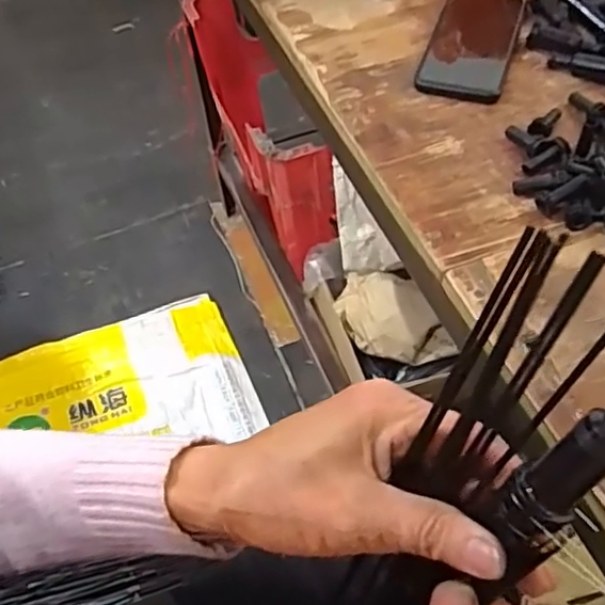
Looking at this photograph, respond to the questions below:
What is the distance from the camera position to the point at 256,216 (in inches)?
49.61

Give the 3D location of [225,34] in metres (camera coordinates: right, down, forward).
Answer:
(-0.123, -0.429, 1.120)

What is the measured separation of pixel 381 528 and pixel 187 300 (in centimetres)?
114.3

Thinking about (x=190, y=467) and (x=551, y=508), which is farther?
(x=190, y=467)

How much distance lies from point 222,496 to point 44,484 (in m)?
0.10

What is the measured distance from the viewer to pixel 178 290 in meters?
1.45

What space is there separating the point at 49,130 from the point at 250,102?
0.71 meters

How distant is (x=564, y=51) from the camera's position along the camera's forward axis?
587mm

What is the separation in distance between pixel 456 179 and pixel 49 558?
14.88 inches

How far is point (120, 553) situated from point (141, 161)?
4.520 ft

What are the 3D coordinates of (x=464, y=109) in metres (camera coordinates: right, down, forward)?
(0.137, -0.160, 0.574)

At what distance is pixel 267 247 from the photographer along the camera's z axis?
1.25 metres

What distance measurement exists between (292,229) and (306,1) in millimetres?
568

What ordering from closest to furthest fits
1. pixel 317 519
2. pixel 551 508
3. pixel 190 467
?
pixel 551 508 → pixel 317 519 → pixel 190 467

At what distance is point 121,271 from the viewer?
147.8cm

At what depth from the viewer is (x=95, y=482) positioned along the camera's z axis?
0.30 meters

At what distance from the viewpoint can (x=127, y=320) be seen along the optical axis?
1352 millimetres

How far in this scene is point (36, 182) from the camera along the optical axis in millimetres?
1585

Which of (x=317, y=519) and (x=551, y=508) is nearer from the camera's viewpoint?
(x=551, y=508)

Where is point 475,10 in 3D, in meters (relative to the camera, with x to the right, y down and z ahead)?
(0.178, -0.298, 0.706)

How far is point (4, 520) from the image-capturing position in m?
0.33

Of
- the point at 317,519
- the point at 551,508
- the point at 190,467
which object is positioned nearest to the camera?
the point at 551,508
